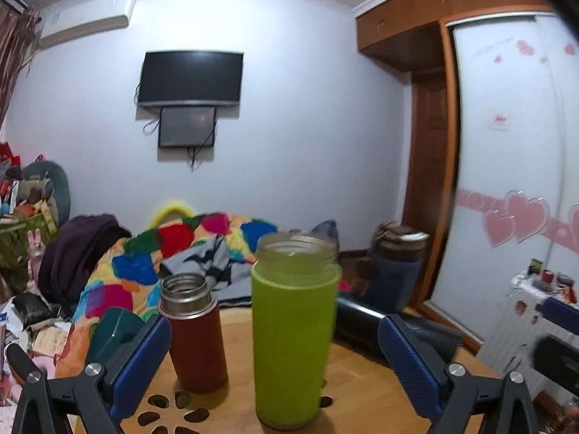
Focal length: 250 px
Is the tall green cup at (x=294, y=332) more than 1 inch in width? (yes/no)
yes
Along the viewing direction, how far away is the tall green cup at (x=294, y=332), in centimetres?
15 centimetres
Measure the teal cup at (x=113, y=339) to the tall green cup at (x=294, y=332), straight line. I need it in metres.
0.21 metres
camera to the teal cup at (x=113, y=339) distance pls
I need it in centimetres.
22 centimetres
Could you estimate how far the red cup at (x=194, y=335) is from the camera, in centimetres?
21 centimetres
